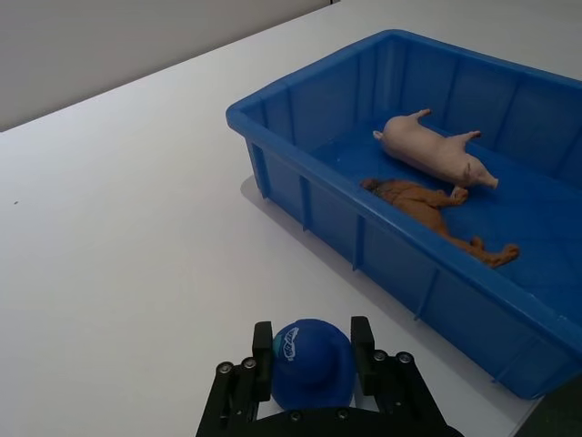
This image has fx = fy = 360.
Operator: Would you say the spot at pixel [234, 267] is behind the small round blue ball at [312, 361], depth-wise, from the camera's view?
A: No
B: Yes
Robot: B
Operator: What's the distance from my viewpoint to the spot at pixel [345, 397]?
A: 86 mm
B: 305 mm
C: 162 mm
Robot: C
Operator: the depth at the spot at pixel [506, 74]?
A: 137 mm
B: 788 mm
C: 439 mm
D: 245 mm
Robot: D
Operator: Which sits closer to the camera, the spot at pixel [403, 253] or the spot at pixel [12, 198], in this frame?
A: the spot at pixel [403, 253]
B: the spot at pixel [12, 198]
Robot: A
